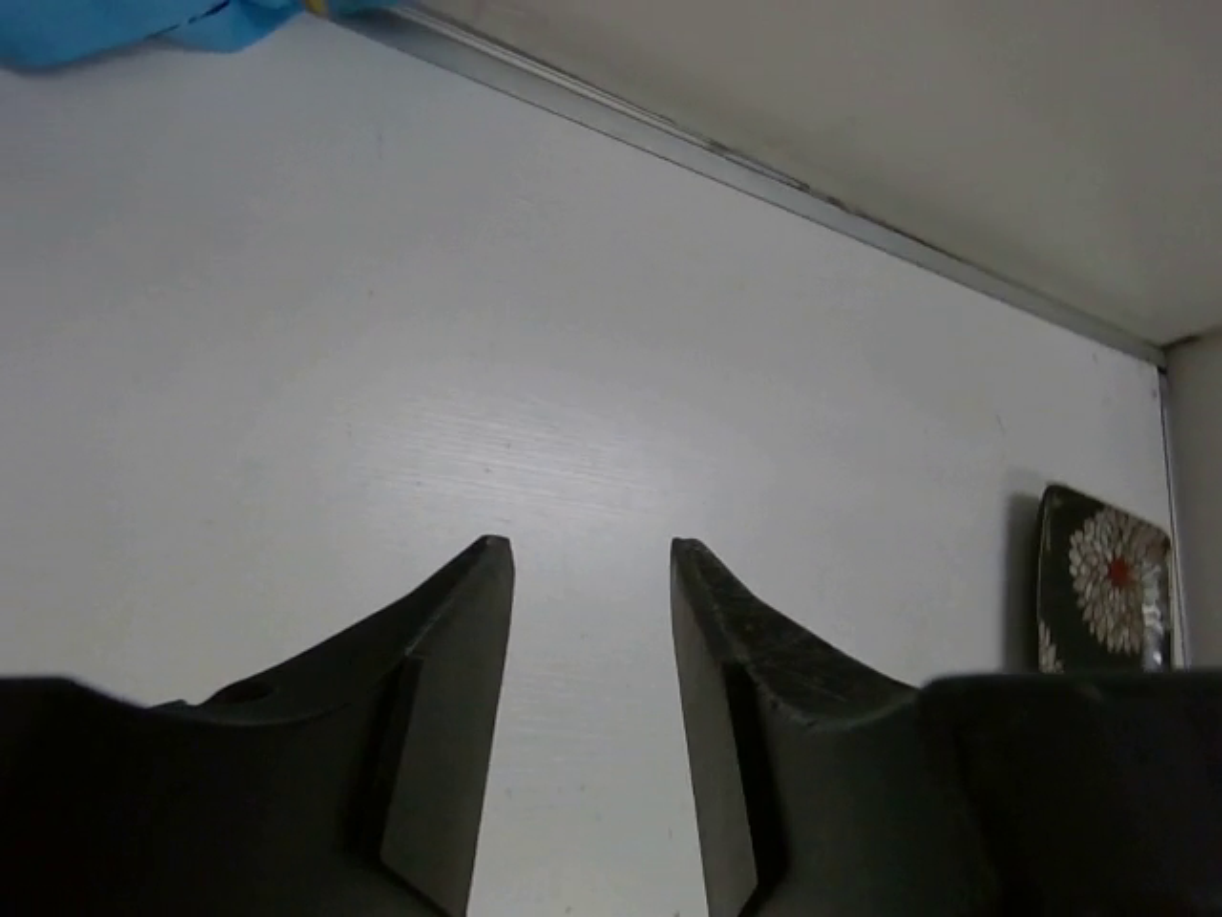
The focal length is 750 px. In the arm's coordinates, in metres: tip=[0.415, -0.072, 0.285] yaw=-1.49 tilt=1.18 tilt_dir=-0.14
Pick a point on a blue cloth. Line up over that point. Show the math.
Blue cloth: at (44, 33)
Spot straight below the gripper: (363, 612)
Offset right in the picture ≈ -0.166 m
Offset up in the picture ≈ 0.260 m
Picture right, in the arm's axes = (cos(yaw), sin(yaw)) = (cos(-1.49), sin(-1.49)) = (0.081, -0.997)
Picture up, in the arm's axes = (-sin(yaw), cos(yaw)) = (0.997, 0.081)
Move = offset right · picture right + offset up · picture up = -0.166 · (0.081, -0.997) + 0.260 · (0.997, 0.081) = (0.246, 0.187) m
New position = tip + move = (0.415, -0.072) + (0.246, 0.187) = (0.661, 0.115) m
Length of the move = √(0.246² + 0.187²) = 0.309 m
Lined up before the move (within 0.02 m)? 0.309 ≥ 0.02, so no
